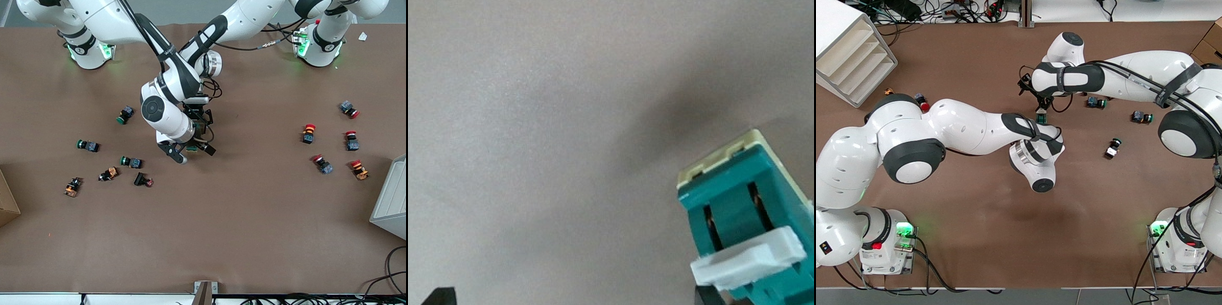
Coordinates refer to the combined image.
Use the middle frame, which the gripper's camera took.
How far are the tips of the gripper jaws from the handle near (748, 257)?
The gap is 0.069 m.
